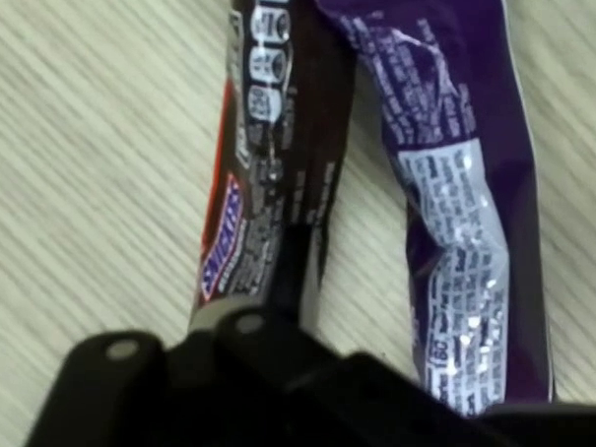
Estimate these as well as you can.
Operator: Please report the distance between the lens and pixel (x=430, y=170). [inches] Leave out the unit.
Robot: 6.2
Operator: please estimate depth for the purple bar located at (x=447, y=117)
[inches] Leave out the unit.
Robot: 6.0
Operator: How far is pixel (x=430, y=170) away from the purple bar located at (x=447, y=117)? [inches] Leave out the unit.
Robot: 0.5
Operator: Can you tell how far pixel (x=341, y=340) is from the camera? [inches] Leave out the unit.
Robot: 8.1
